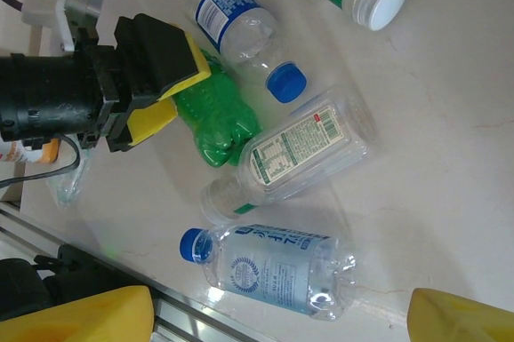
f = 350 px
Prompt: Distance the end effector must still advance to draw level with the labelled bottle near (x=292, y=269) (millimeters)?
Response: 130 mm.

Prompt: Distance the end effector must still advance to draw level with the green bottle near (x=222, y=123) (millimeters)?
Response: 217 mm.

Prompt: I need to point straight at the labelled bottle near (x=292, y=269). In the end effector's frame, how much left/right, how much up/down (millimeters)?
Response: Right by 9 mm, down by 101 mm.

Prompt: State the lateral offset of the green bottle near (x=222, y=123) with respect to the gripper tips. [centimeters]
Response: Left by 4.8 cm.

